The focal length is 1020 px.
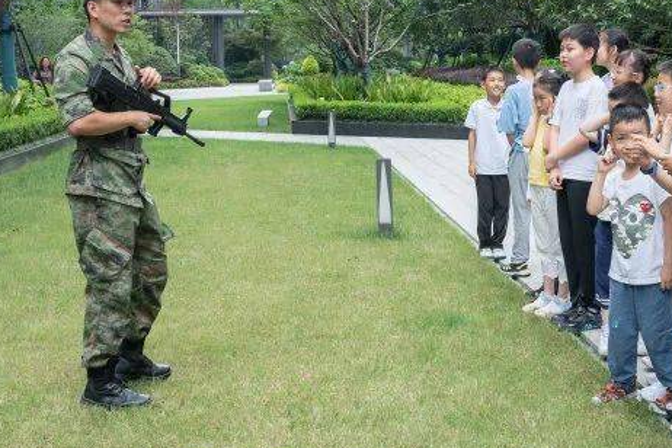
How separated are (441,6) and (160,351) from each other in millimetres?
23597

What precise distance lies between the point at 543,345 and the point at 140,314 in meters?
2.33

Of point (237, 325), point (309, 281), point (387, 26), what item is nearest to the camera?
point (237, 325)

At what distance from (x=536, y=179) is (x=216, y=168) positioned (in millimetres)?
9412

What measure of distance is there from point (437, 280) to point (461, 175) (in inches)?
274

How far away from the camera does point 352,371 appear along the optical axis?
572 centimetres

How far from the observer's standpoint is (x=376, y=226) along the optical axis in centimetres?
1038

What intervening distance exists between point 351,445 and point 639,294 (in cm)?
148

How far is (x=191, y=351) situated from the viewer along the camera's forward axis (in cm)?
623

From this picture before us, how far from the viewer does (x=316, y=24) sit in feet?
87.4

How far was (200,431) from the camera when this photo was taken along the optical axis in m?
4.94

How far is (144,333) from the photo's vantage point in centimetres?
559

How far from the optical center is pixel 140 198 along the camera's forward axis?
17.3 ft

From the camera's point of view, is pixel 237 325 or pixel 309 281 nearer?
pixel 237 325

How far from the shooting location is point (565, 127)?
20.8 feet

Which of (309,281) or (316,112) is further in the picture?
(316,112)

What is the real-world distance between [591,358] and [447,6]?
77.3ft

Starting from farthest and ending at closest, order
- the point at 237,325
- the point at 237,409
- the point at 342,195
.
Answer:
1. the point at 342,195
2. the point at 237,325
3. the point at 237,409

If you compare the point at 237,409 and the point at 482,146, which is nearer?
the point at 237,409

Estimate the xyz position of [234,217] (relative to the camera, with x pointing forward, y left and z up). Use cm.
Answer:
(1110, 106, 9)

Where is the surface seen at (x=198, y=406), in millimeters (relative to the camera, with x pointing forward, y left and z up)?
(5274, 667, -888)

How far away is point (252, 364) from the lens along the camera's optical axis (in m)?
5.93

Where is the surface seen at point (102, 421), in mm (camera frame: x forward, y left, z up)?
(5094, 1090, -916)
